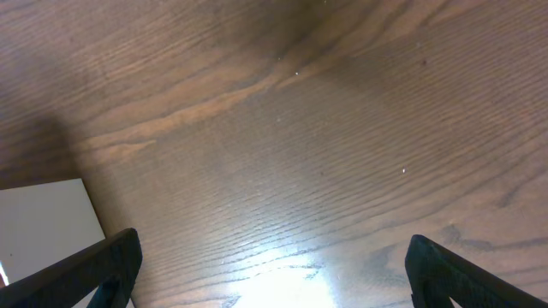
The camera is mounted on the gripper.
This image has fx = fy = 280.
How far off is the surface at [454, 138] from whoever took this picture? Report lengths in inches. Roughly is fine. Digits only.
10
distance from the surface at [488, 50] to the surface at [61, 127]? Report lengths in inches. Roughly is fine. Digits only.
17
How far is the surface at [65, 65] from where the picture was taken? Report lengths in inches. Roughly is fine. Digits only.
12
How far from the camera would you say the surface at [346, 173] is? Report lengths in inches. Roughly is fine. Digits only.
11
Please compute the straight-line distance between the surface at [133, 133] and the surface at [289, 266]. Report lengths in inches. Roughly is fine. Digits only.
9
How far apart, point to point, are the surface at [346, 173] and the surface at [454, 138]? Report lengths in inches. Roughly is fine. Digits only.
4
